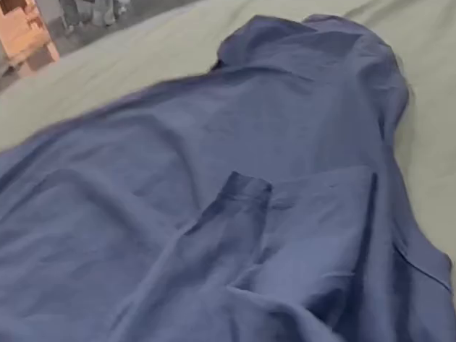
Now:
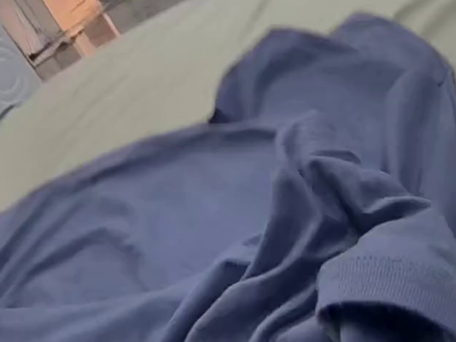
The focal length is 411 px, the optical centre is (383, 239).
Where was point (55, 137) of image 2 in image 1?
[47, 109]
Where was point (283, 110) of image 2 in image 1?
[266, 62]
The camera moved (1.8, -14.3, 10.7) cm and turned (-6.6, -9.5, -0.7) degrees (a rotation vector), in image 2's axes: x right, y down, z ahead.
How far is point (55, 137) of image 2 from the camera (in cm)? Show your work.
Match in image 1: (47, 109)
Lens distortion: too large to triangulate
Depth by eye ≈ 50.4 cm
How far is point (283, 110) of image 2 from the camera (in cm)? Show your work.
Match in image 1: (266, 62)
Lens distortion: too large to triangulate
Depth by eye ≈ 29.3 cm
